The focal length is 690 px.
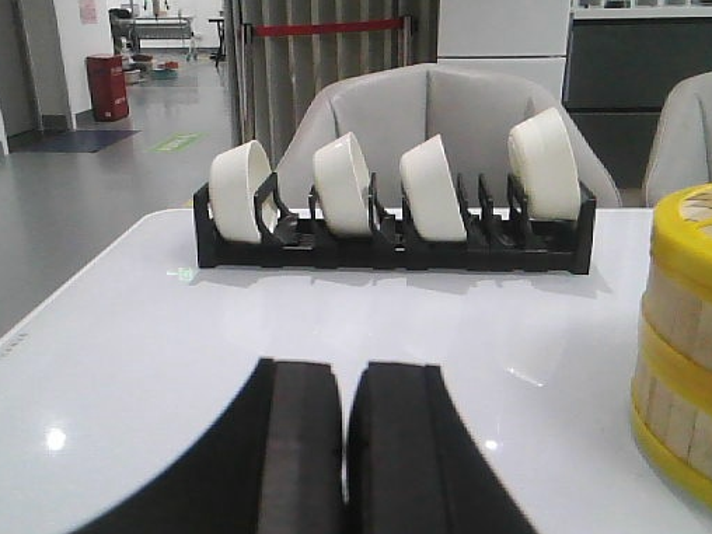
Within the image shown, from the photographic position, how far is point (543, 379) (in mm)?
509

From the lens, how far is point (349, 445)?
110mm

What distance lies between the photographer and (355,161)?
0.736 meters

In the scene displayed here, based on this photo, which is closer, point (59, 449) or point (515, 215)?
point (59, 449)

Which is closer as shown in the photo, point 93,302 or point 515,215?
point 93,302

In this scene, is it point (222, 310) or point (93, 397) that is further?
point (222, 310)

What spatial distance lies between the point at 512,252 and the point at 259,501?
0.635m

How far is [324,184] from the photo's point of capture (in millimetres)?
699

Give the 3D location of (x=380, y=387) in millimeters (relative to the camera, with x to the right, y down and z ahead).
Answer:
(4, 18, 106)

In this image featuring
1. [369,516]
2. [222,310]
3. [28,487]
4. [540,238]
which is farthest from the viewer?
[540,238]

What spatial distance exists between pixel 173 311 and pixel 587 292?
15.25 inches

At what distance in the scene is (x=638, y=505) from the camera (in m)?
0.385

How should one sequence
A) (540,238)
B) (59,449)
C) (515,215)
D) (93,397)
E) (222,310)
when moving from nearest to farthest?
(59,449) < (93,397) < (222,310) < (540,238) < (515,215)

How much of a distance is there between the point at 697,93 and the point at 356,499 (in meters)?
1.105

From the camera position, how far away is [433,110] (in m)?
1.039

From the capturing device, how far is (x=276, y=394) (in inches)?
3.98

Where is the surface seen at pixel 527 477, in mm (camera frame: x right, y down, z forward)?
(101, 123, 408)

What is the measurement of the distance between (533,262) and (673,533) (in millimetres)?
358

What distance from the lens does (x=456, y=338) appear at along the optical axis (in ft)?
1.878

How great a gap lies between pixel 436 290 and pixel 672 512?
31.8cm

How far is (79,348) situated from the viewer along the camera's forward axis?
0.566 m

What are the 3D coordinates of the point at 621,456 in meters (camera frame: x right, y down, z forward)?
(0.162, 0.115, 0.426)

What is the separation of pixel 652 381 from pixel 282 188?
2.054 feet
